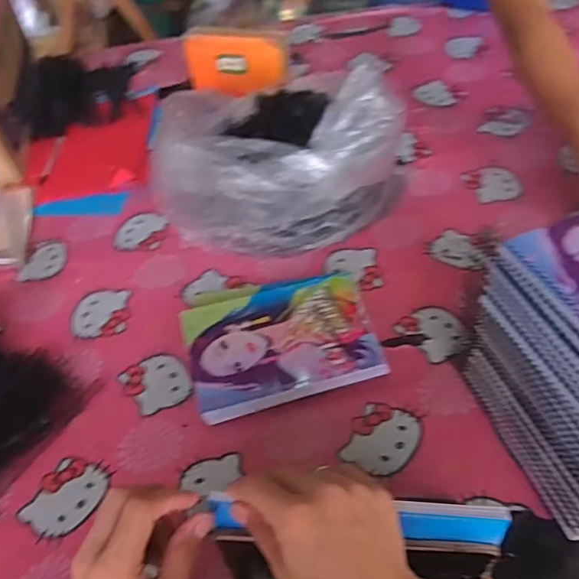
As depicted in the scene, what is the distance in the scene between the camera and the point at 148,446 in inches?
22.82

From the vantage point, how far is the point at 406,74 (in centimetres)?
107.5

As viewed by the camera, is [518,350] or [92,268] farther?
[92,268]

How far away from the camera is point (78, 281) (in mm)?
783

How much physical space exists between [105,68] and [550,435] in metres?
1.128

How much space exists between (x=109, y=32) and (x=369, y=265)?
6.641ft

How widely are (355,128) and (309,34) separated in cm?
59.4

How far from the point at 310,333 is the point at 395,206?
0.906 feet

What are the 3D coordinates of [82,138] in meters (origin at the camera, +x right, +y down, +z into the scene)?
(-0.341, -0.238, 1.018)

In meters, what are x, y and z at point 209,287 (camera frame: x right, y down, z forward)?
(-0.101, 0.005, 0.743)

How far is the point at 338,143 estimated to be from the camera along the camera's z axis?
0.719m

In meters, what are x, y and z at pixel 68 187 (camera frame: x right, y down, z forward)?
(-0.338, -0.146, 0.928)

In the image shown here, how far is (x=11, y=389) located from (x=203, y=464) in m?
0.247

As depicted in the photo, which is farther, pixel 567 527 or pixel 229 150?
pixel 229 150

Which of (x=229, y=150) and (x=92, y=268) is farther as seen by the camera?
(x=92, y=268)

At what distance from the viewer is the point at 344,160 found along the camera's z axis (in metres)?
0.696

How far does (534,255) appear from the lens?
17.17 inches

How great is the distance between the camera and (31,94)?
3.540 ft

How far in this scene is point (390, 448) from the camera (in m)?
0.549

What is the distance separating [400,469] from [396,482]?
0.044ft

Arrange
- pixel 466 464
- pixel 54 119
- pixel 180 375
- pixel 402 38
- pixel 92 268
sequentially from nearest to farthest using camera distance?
pixel 466 464
pixel 180 375
pixel 92 268
pixel 54 119
pixel 402 38

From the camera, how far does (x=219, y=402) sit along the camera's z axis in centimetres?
57.7

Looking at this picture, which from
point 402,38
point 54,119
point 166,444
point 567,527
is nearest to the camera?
point 567,527
